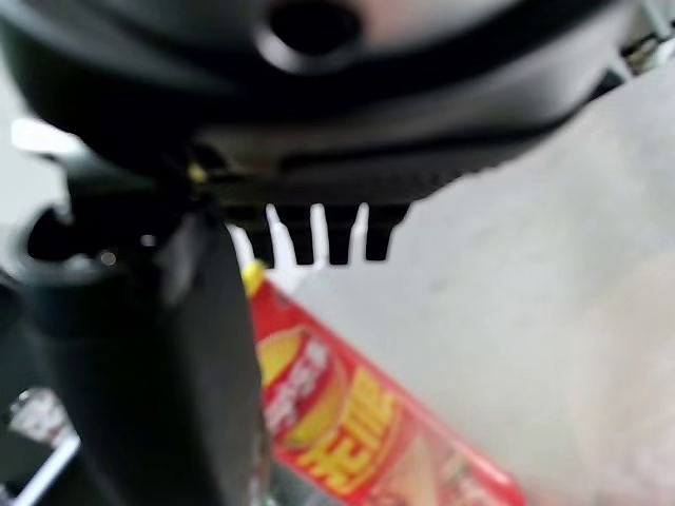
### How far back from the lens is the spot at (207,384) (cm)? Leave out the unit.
6.8

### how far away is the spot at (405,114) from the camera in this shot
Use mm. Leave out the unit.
49

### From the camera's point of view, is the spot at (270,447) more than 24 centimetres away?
no

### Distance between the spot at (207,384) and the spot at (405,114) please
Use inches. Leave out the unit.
2.5

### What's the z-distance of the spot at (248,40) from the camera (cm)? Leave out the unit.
4.4

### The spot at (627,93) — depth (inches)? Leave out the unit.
15.3

